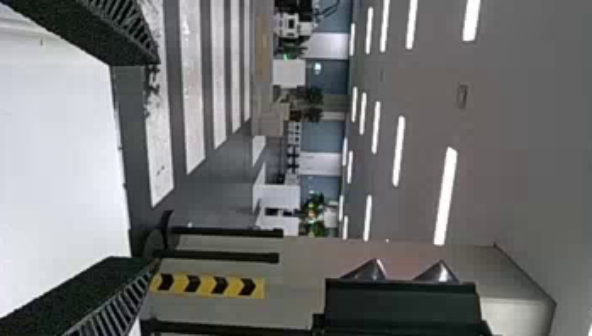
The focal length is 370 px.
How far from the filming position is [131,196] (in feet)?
7.27

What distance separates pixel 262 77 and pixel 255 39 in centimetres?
71.3

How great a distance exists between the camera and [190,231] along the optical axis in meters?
2.82

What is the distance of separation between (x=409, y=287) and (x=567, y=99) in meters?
1.68

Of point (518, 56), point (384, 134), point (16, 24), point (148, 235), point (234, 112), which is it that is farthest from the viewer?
point (384, 134)

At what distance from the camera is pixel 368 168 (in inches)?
369.12

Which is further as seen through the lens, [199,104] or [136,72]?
[199,104]

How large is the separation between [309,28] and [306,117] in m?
3.81

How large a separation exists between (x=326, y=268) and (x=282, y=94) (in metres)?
7.54

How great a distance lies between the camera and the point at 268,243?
313.7cm

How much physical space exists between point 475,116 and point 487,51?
2.004 feet

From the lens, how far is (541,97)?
2604 mm

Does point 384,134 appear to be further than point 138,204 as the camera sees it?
Yes

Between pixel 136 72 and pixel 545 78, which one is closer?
pixel 136 72

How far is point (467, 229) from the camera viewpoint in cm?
372.0

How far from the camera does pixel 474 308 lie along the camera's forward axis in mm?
1704

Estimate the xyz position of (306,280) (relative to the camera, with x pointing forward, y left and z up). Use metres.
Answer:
(2.592, -0.071, -0.791)

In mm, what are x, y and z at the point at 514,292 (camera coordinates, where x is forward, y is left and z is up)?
(2496, -1473, -841)

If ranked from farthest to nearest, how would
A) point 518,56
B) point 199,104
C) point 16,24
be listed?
1. point 199,104
2. point 518,56
3. point 16,24

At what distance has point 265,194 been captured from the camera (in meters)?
7.74

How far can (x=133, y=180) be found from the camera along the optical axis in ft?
7.34

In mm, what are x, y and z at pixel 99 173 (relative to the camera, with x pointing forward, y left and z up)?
(547, 296, -9)

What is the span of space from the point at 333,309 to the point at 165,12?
224.2 cm
